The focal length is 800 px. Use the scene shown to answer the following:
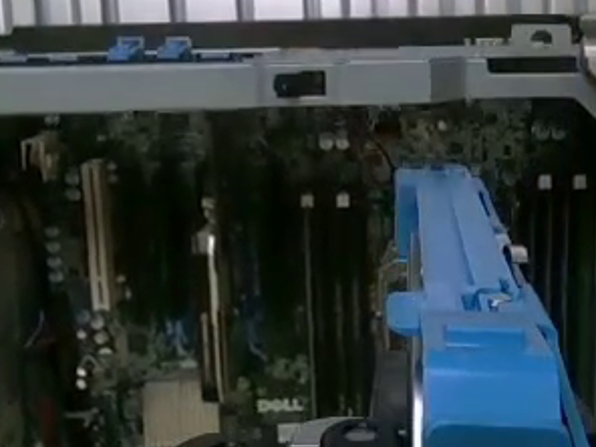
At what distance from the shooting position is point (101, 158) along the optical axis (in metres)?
0.467

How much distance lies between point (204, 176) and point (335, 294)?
0.103 meters

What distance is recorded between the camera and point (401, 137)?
45.2cm

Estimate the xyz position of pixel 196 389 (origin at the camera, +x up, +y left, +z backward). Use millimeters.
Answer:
(-97, 59, -497)

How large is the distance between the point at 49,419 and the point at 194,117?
0.637ft

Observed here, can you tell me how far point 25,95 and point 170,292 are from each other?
7.87 inches

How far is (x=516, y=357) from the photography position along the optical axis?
0.118 metres

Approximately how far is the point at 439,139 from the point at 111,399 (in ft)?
0.821

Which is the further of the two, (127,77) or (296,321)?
(296,321)

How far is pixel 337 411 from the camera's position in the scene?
1.633ft

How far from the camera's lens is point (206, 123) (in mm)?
460

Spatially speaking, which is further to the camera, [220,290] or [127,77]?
[220,290]

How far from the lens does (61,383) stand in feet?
1.626

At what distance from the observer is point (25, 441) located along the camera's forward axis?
1.611 feet

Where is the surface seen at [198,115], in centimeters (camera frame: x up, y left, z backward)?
(6.2, 5.6, -46.0)

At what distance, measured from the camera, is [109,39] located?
1.503 ft

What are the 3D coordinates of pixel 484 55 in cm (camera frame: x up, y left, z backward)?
(6.8, -7.6, -31.4)

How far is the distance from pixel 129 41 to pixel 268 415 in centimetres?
25.4

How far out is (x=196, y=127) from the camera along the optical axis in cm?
46.2

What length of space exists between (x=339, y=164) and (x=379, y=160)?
23 mm

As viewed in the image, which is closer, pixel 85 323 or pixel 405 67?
pixel 405 67
